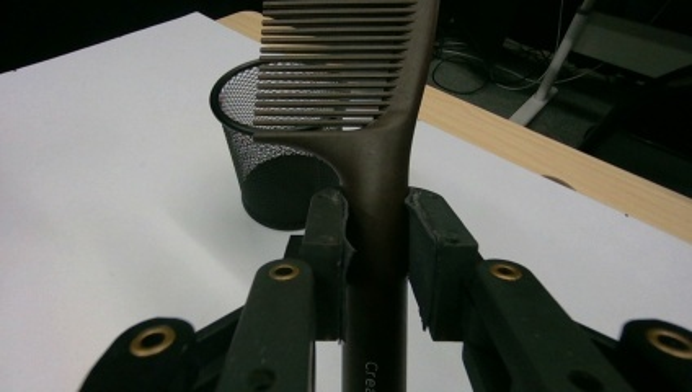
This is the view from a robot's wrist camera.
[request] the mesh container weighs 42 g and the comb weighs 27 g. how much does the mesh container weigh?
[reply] 42 g
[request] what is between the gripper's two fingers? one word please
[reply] comb
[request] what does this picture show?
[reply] a robot gripper is holding a dark comb upright over a white surface, with a black mesh cup behind it.
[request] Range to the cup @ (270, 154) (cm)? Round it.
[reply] about 22 cm
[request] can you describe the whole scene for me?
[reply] a black two-fingered gripper with brass-coloured rings at its joints holds a dark brown comb by its handle. behind it, a round black mesh container stands on a white tabletop with a wooden strip along the far side. the background is dark, with some cables and a metal leg visible at the upper right.
